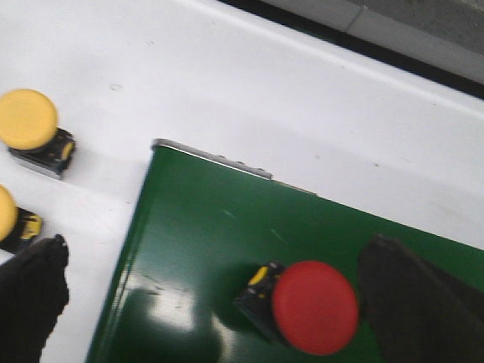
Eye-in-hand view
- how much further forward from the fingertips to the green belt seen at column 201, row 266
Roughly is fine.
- 4 inches
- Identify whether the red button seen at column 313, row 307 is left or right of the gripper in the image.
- right
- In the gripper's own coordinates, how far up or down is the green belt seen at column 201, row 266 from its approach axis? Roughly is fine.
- 3 inches down
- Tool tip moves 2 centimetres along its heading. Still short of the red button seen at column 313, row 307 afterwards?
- yes
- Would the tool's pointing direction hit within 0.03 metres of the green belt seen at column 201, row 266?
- no
